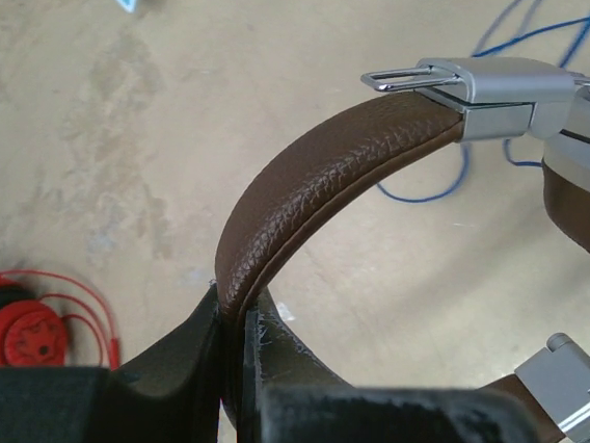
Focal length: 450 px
Q: distance camera the point at <31, 204>
A) 0.150 m
B) 0.486 m
C) 0.083 m
D) 0.270 m
A: B
Q: distance camera the point at <492, 343>
A) 0.031 m
B) 0.142 m
C) 0.067 m
D) 0.303 m
A: D
Q: distance camera the point at <573, 365>
A) 0.022 m
B) 0.177 m
C) 0.088 m
D) 0.044 m
A: B
Q: distance camera the point at <44, 69>
A) 0.856 m
B) 0.249 m
C) 0.462 m
A: C
Q: distance camera the point at <356, 365>
A) 0.343 m
B) 0.565 m
A: A
